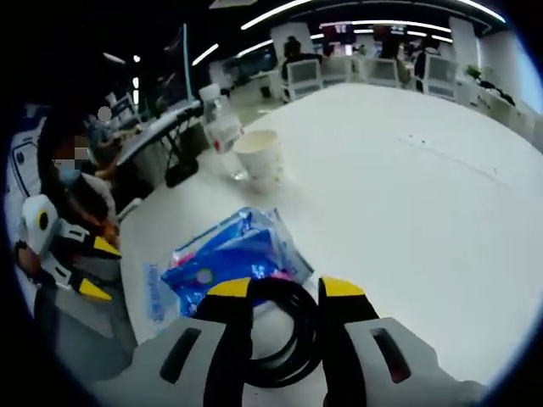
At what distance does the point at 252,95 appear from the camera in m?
3.793

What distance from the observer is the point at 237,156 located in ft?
0.766

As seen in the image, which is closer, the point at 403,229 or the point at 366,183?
the point at 403,229

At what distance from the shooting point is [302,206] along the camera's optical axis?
238 millimetres

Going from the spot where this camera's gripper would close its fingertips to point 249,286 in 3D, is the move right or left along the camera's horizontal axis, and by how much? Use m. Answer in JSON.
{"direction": "left", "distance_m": 0.028}

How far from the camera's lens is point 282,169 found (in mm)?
262

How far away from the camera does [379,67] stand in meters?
1.588

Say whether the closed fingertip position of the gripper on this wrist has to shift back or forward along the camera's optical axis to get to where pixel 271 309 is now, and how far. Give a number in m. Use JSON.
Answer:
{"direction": "forward", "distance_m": 0.022}

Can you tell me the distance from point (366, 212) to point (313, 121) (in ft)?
1.084

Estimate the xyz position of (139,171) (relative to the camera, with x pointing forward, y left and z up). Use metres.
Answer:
(1.315, 1.334, 0.263)

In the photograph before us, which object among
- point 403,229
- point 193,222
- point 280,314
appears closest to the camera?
point 280,314

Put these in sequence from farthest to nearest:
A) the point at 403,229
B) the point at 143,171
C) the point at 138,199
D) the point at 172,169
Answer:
the point at 143,171, the point at 138,199, the point at 172,169, the point at 403,229

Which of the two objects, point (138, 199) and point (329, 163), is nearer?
point (329, 163)

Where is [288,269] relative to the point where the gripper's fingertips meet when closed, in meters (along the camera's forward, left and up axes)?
(0.033, 0.004, -0.010)

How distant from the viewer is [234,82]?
11.891 ft

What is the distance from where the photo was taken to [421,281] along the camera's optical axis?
4.79 inches

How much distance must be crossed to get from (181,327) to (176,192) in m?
0.373

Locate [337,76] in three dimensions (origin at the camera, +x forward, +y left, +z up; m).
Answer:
(2.294, -0.921, 1.971)

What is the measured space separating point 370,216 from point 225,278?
17.8 cm

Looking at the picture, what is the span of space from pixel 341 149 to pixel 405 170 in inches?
4.96

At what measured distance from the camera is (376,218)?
0.193 metres

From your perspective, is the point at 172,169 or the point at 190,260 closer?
the point at 190,260

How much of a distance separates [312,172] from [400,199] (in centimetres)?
14.3

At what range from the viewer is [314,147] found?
34.1 cm

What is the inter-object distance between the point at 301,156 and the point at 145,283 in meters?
0.331

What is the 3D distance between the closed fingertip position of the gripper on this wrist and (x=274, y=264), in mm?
44

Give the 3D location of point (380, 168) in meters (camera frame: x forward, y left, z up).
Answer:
(0.252, -0.160, 0.049)
